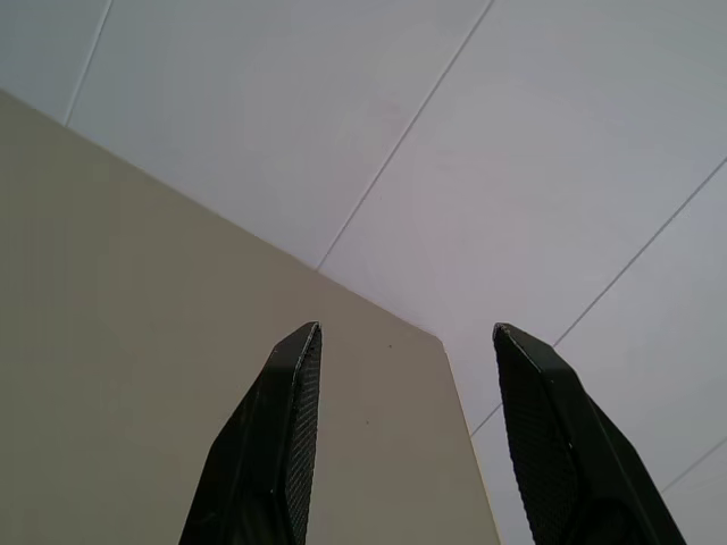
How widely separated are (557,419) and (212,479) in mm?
53

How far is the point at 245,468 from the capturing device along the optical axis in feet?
0.212

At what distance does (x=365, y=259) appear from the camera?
70.7 cm

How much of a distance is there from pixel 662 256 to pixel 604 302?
106 mm

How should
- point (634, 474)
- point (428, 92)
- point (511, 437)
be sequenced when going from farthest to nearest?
point (428, 92) > point (511, 437) > point (634, 474)

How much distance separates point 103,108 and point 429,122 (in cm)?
44.9

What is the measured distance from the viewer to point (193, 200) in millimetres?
668

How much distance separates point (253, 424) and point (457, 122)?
2.032 ft

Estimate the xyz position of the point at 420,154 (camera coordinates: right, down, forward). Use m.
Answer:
(0.089, -0.164, 0.646)

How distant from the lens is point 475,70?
0.598m

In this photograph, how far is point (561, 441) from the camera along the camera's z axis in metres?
0.069

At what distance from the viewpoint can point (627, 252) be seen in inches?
26.65

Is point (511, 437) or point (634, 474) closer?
point (634, 474)

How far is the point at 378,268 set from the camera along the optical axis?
2.337 feet

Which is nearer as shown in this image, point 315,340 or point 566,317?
point 315,340

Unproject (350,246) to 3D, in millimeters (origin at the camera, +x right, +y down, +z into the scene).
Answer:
(-12, -35, 701)

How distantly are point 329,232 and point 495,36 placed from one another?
0.347 meters

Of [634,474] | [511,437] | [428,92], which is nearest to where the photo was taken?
[634,474]

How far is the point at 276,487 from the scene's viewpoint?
0.063 m

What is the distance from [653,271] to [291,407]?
0.767 metres

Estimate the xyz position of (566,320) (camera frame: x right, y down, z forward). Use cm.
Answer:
(33.4, 8.3, 72.4)

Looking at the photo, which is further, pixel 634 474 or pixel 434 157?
pixel 434 157

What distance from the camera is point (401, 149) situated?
0.644 meters
